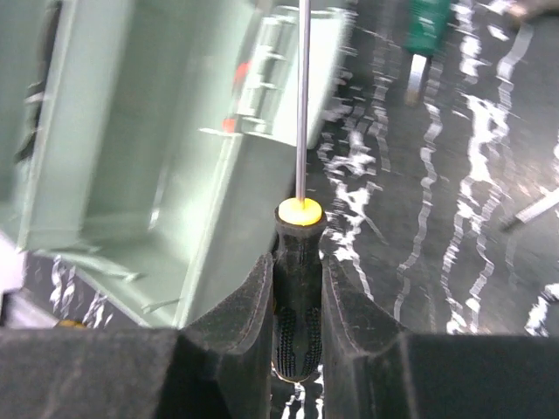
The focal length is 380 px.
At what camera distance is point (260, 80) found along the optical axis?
0.257 metres

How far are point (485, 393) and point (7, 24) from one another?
498 millimetres

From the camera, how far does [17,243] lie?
312mm

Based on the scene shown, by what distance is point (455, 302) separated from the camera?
273 mm

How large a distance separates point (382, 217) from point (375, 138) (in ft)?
0.223

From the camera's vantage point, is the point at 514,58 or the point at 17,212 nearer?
the point at 514,58

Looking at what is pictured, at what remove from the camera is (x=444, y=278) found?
27.9 cm

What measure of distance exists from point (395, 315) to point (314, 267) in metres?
0.204

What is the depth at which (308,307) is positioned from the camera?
5.02 inches

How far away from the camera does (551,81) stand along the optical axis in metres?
0.245

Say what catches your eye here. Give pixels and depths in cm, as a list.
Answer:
- black-and-yellow screwdriver (300,211): 12.4 cm
- toolbox wall (152,175): 46.3 cm

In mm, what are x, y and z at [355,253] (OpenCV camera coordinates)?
(65, 38, 323)

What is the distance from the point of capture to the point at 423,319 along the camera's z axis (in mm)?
286

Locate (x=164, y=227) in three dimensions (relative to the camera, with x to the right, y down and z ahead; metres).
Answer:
(-0.138, 0.022, 0.467)

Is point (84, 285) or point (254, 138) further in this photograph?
point (84, 285)

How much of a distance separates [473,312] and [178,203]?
0.332 metres

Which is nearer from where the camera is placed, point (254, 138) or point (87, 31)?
point (254, 138)

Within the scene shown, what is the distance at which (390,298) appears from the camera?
30.2cm
